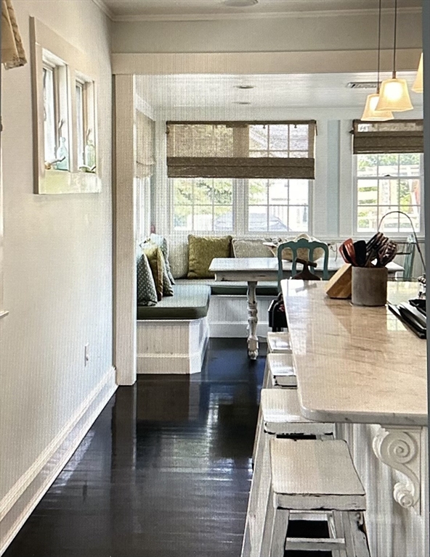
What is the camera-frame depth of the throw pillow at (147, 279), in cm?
503.1
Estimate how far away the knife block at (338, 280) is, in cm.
276.6
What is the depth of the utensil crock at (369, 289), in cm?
255.5
